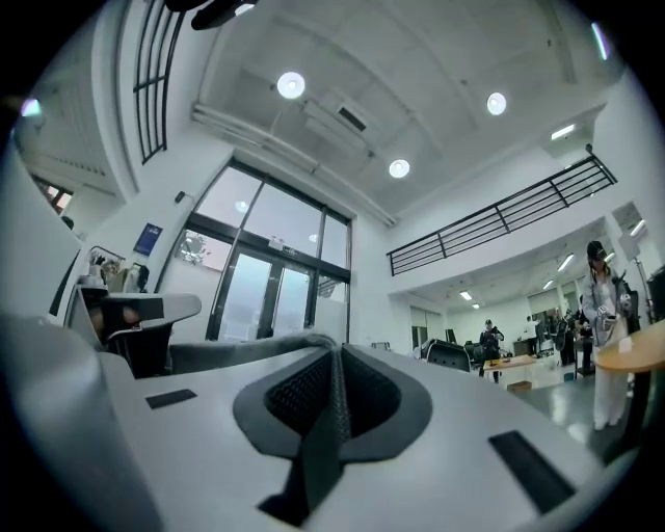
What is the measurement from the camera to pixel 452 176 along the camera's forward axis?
12.192 ft

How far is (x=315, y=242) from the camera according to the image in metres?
3.770

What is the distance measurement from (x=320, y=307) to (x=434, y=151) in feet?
16.434

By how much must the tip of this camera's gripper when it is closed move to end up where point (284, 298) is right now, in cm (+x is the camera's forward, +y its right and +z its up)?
(270.8, -94.8, -50.6)

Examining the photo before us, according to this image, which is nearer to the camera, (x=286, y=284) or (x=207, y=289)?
(x=207, y=289)

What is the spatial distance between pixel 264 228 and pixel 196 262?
4.717ft

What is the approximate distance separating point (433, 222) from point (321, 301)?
372.2 centimetres

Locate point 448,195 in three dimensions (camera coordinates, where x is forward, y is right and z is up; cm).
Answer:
(377.1, 325.8, 210.9)

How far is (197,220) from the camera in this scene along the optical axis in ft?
6.989

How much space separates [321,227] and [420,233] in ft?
9.353

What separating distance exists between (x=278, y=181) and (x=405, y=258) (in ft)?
13.355

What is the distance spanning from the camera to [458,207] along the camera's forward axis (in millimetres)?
3420

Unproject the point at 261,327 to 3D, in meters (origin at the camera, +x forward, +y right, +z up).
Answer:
(2.405, -1.243, -0.991)

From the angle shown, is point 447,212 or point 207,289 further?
point 447,212

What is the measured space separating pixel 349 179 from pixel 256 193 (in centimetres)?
283.3

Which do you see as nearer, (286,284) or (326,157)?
(286,284)

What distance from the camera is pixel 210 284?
2114 mm

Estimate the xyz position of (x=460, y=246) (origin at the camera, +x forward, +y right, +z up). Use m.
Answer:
(3.210, 3.012, 0.526)

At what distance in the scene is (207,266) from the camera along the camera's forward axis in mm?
2149

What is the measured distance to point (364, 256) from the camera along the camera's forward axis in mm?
4168

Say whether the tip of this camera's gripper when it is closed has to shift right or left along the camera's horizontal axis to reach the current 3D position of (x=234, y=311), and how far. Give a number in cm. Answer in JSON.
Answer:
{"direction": "left", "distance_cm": 160.9}

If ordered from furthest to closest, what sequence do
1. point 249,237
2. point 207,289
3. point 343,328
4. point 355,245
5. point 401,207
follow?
point 401,207 → point 355,245 → point 343,328 → point 249,237 → point 207,289

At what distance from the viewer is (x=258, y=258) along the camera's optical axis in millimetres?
2723

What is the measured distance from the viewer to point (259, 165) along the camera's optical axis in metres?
3.233

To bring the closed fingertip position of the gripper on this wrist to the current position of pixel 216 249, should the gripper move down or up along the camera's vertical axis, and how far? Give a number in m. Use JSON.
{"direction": "up", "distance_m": 0.371}

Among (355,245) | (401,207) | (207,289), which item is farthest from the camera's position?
(401,207)

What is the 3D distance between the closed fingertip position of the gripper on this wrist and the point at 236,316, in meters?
2.728
